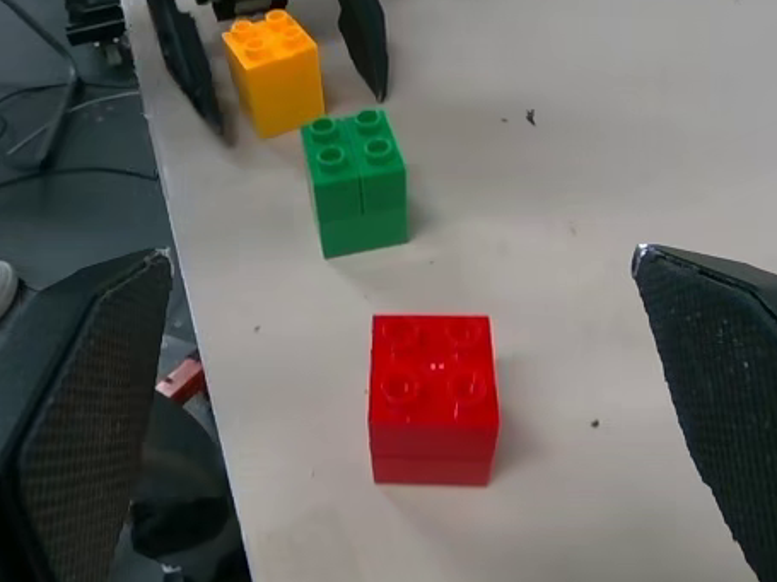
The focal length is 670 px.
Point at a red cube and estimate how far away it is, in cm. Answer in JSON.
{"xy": [434, 405], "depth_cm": 16.1}
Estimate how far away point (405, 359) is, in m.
0.168
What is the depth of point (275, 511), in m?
0.178
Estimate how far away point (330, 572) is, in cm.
16.7
